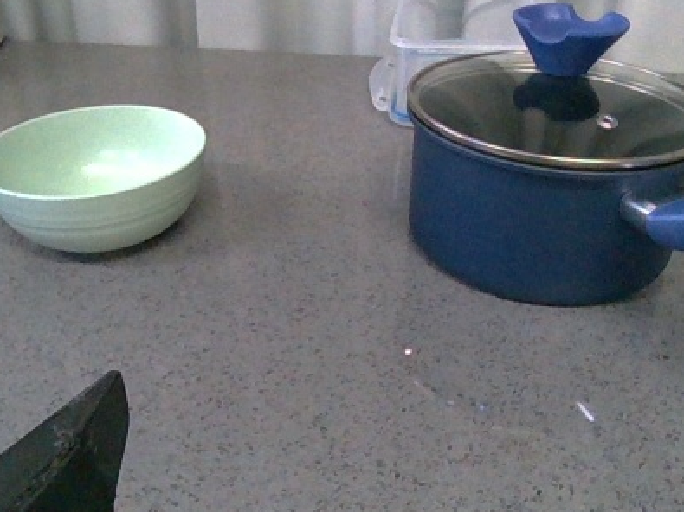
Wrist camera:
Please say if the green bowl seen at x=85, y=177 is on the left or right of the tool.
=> Going by the photo, left.
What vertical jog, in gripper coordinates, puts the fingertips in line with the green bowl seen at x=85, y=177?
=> The gripper should go 5.2 inches down.
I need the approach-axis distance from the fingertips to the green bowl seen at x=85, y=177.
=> I'd say 13.9 inches.
